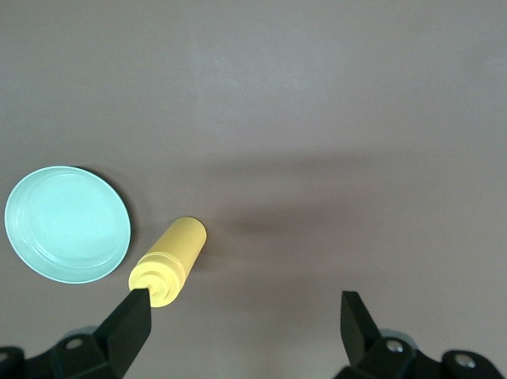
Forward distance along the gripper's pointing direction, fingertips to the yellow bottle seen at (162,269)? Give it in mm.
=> 209 millimeters
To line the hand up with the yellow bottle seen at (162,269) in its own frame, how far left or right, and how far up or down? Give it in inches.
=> 4.4 inches left, 2.8 inches down
